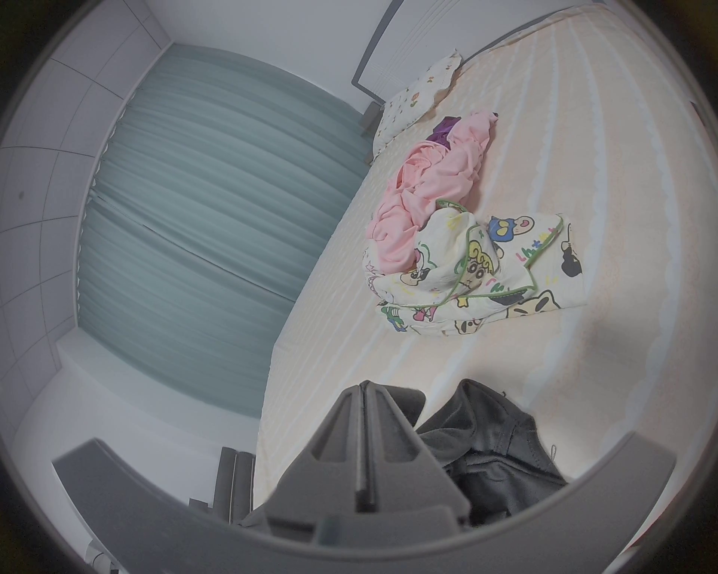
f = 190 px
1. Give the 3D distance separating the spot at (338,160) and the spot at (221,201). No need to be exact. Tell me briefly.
Looks like 98 cm.
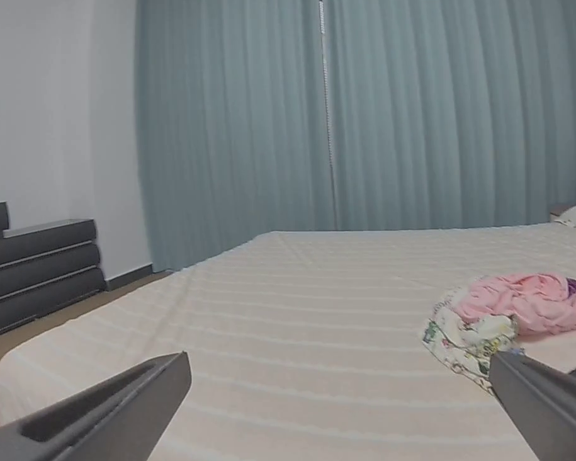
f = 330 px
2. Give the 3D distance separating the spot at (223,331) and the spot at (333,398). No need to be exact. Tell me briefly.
Looks like 34 cm.
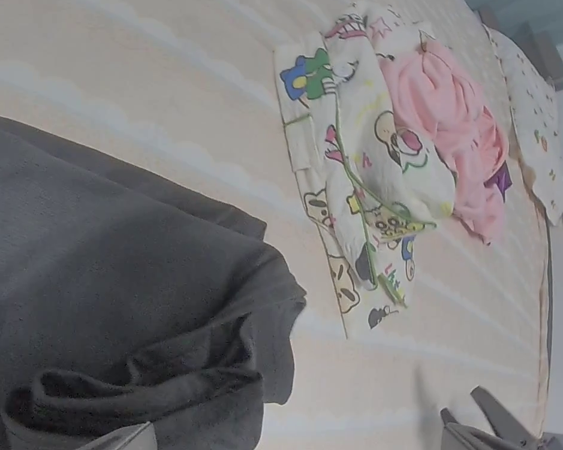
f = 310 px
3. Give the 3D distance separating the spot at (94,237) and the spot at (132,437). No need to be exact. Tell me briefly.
Looks like 9 cm.
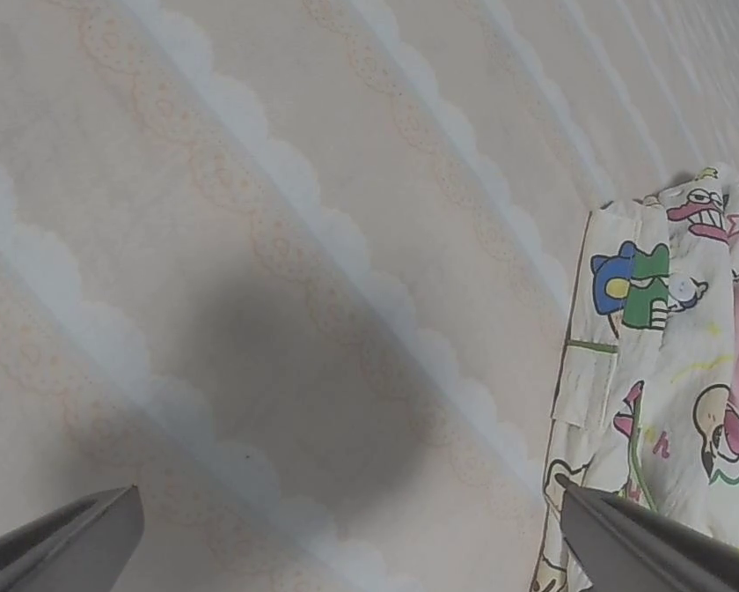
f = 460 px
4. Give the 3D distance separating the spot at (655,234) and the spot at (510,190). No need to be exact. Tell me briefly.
Looks like 8 cm.
